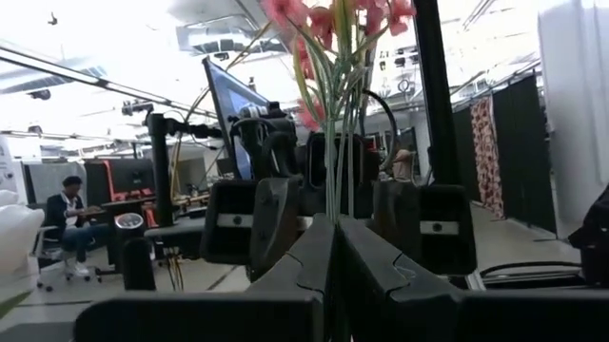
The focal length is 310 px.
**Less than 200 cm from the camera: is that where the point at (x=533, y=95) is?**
nope

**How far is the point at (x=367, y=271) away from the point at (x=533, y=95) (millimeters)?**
4184 mm

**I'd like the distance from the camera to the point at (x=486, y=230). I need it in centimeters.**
366.3 cm

